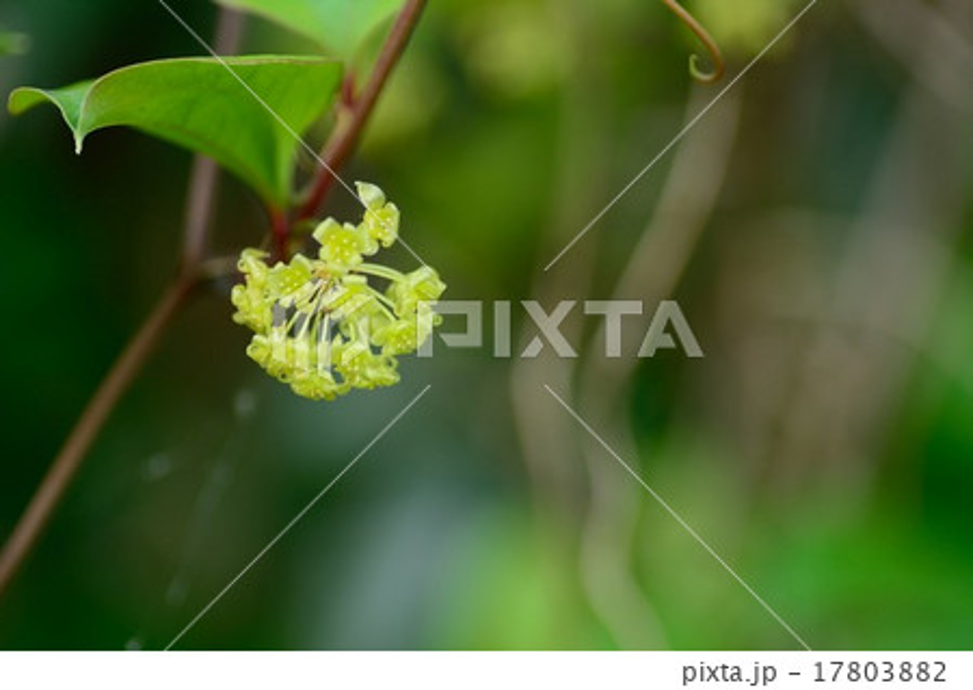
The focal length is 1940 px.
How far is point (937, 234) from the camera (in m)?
0.49
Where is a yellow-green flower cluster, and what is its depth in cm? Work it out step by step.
Position in the image: (336, 308)
Edge pixels: (251, 357), (427, 267)
Span in the image = √((427 − 251)² + (357 − 267)²) = 198 px
Actual span ≈ 3.3 cm
Depth = focal length × actual span ÷ span in the image = 1940 × 3.3 ÷ 198 = 32.3 cm
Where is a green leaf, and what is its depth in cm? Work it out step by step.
Position in the image: (208, 109)
Edge pixels: (14, 96), (321, 113)
Span in the image = √((321 − 14)² + (113 − 96)²) = 307 px
Actual span ≈ 5.2 cm
Depth = focal length × actual span ÷ span in the image = 1940 × 5.2 ÷ 307 = 32.9 cm
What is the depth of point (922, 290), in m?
0.49
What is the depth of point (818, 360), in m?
0.49
